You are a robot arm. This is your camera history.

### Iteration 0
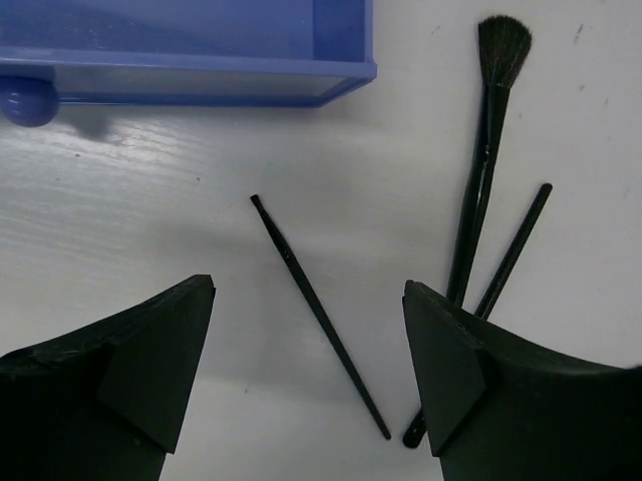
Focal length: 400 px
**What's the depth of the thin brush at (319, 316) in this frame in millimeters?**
about 210 millimeters

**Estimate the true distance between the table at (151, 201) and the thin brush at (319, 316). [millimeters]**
about 101 millimeters

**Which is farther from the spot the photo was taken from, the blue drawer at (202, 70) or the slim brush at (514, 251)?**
the slim brush


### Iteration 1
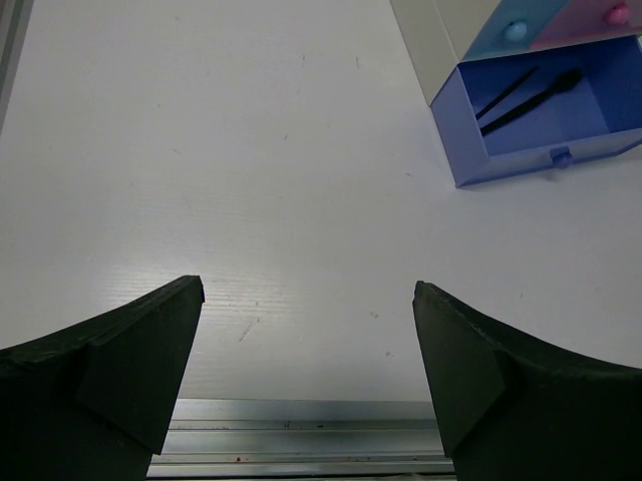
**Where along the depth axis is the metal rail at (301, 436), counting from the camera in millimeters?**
about 367 millimeters

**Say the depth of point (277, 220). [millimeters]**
about 407 millimeters


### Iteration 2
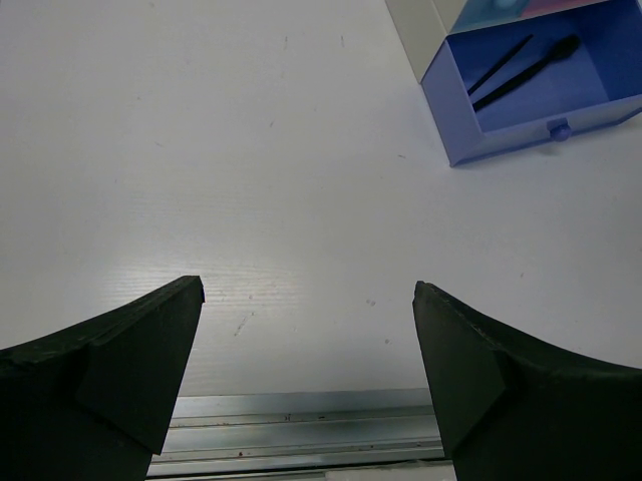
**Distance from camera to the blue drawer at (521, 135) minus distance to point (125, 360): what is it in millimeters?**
about 293 millimeters

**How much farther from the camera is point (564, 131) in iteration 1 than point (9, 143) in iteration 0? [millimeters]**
306 millimeters

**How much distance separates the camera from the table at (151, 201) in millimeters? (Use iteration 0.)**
about 183 millimeters


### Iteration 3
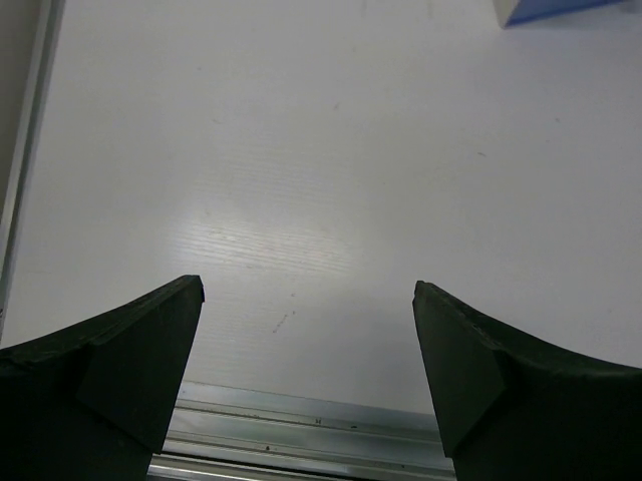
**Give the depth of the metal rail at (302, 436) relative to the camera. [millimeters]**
about 349 millimeters

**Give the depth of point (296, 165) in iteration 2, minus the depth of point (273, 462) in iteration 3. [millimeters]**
60 millimeters

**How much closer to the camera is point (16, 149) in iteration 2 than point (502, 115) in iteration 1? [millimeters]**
78 millimeters

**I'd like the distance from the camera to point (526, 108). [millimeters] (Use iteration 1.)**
about 467 millimeters

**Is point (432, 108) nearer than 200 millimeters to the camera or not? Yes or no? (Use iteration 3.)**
no

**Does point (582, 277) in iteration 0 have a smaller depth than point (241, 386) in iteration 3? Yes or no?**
yes

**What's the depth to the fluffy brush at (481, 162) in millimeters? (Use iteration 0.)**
about 211 millimeters

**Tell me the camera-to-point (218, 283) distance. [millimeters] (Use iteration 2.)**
about 377 millimeters

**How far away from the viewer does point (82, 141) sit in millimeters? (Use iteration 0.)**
about 172 millimeters

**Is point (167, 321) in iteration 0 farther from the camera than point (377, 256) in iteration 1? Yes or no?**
no

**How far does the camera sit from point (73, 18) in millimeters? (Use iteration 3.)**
about 395 millimeters

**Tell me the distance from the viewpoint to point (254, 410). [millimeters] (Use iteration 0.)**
about 213 millimeters

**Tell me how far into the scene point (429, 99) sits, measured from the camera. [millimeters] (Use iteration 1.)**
about 452 millimeters

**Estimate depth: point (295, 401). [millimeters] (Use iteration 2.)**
about 365 millimeters

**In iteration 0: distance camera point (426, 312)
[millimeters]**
about 116 millimeters

